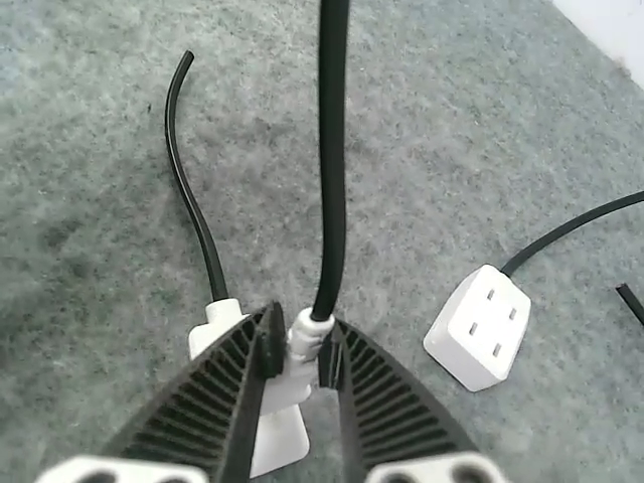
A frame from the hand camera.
which is deeper pixel (442, 432) or pixel (581, 65)
=> Pixel (581, 65)
Is pixel (396, 467) less than 3 cm away from where the picture was taken? Yes or no?
=> No
Could you work out the distance between pixel (396, 467) and pixel (223, 430)?
=> 3.2 cm
Depth reading at pixel (386, 414)?
=> 8.9 cm
For this image, determine the depth of pixel (163, 428).
=> 8.3 cm
Estimate the distance from the camera to pixel (223, 430).
=> 8.3 cm
How far back from the lens is pixel (383, 460)?
=> 7.8 cm
